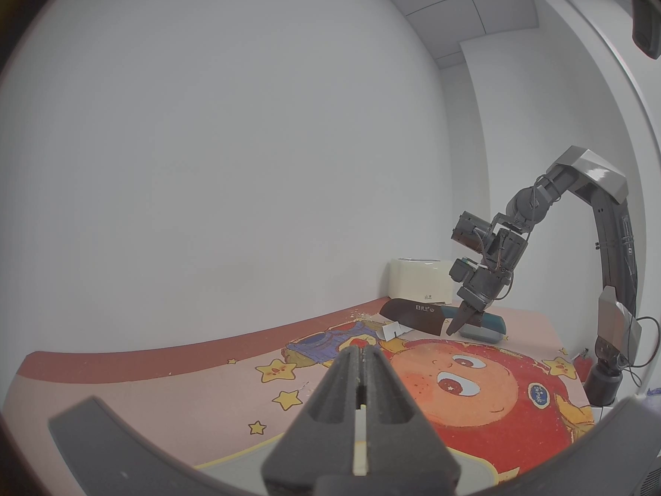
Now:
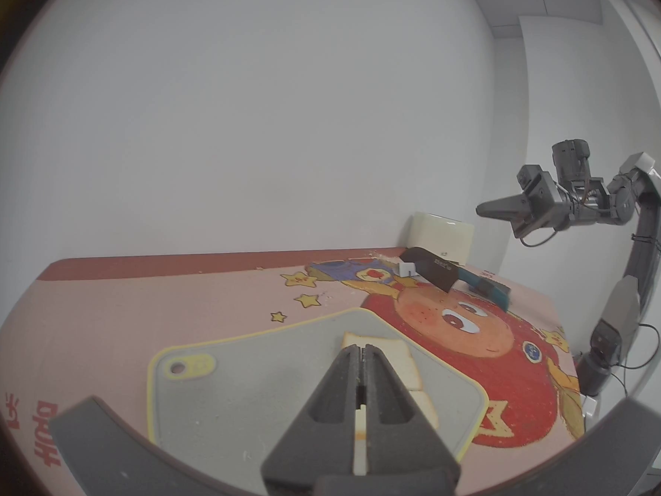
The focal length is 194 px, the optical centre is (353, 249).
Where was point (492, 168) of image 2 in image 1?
[457, 195]
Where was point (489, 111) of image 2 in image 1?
[444, 141]
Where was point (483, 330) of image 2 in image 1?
[484, 387]
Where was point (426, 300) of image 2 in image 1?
[418, 366]
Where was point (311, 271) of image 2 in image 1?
[289, 356]
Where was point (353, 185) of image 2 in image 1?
[321, 248]
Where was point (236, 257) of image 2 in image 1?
[206, 348]
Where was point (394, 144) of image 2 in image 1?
[358, 197]
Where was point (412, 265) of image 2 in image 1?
[396, 324]
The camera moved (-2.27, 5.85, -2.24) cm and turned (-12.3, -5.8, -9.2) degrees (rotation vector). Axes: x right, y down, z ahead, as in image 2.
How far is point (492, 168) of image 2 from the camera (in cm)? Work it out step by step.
In image 1: (457, 195)
Lens distortion: too large to triangulate
Estimated depth ≈ 117.3 cm
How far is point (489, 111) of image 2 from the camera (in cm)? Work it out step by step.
In image 1: (444, 141)
Lens distortion: too large to triangulate
Estimated depth ≈ 101.9 cm
